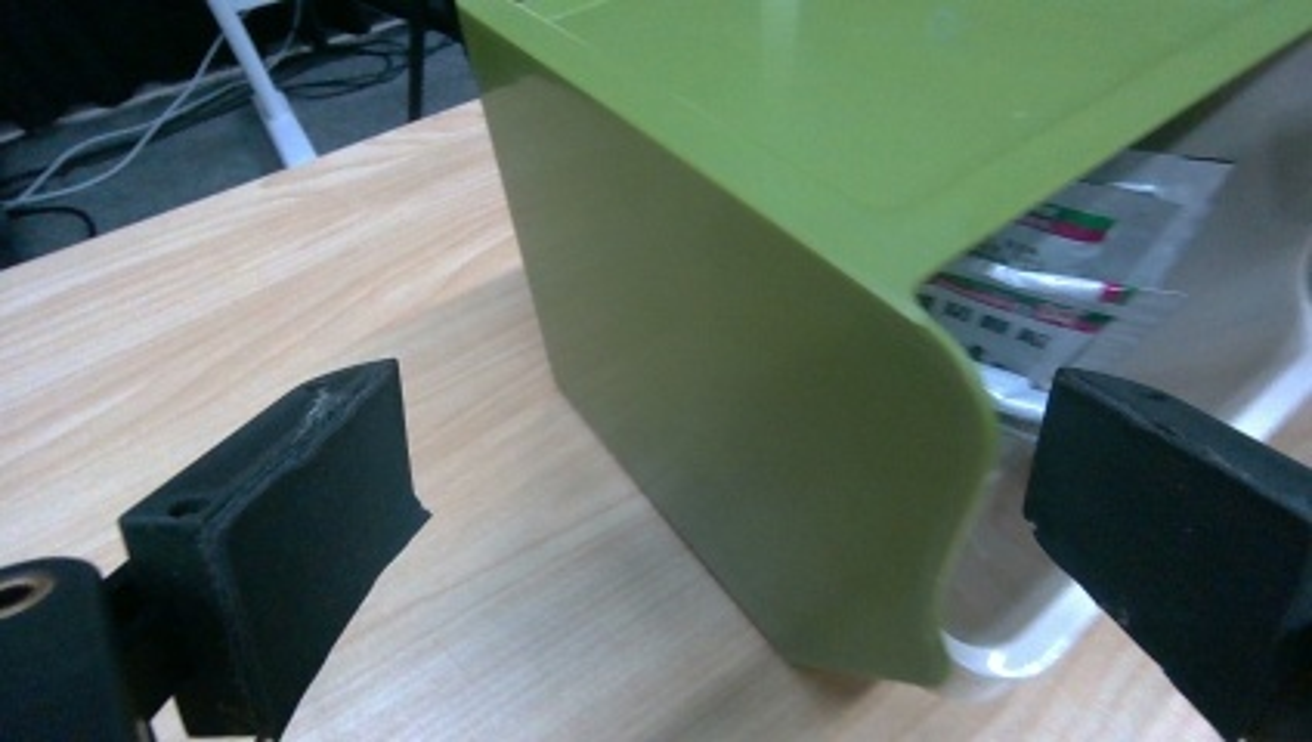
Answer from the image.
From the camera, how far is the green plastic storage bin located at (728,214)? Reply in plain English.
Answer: The green plastic storage bin located at (728,214) sits 9.5 cm from the camera.
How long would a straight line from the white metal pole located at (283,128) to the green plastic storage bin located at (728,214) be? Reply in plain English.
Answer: Going straight from the white metal pole located at (283,128) to the green plastic storage bin located at (728,214) covers 175.7 cm.
